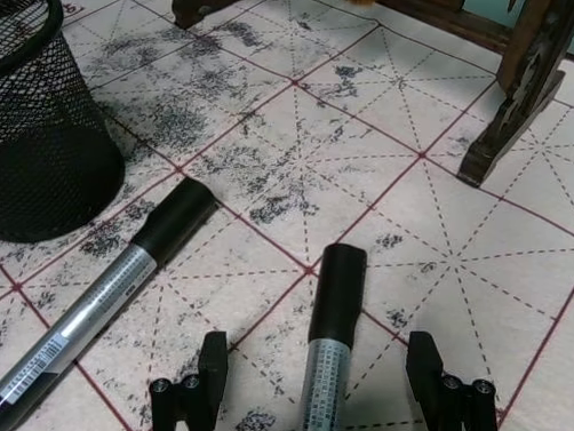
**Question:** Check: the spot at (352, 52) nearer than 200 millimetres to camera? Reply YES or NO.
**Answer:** NO

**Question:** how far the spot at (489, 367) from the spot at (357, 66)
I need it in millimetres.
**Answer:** 212 millimetres

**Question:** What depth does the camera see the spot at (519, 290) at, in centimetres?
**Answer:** 20.3 centimetres

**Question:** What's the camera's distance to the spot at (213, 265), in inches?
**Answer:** 8.7 inches

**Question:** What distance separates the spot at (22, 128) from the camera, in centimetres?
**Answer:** 18.8 centimetres

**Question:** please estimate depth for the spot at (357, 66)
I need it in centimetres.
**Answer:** 31.0 centimetres

